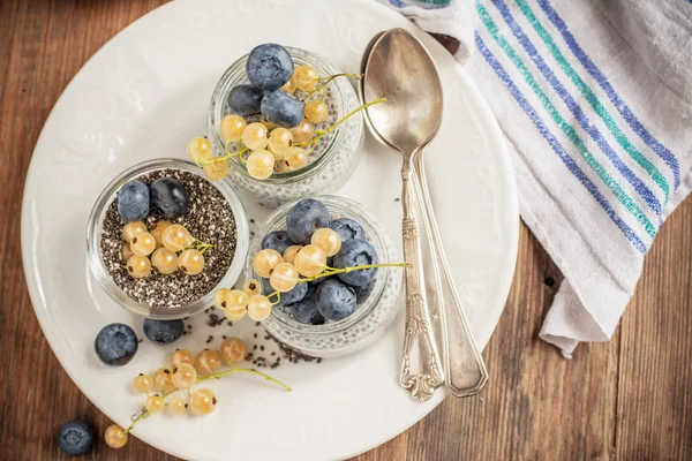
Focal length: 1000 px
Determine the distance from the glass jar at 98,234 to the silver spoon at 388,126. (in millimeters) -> Somewhere around 133 mm.
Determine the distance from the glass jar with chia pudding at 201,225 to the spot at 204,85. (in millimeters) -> Somewhere around 70 mm.
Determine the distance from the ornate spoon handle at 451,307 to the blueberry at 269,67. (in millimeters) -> Somewhere around 128 mm.
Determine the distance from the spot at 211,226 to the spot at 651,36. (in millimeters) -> Somewhere around 215 mm.
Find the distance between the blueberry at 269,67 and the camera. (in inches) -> The blueberry at 269,67 sits about 15.6 in away.
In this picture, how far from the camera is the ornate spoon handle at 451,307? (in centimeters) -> That's 42.9 cm.
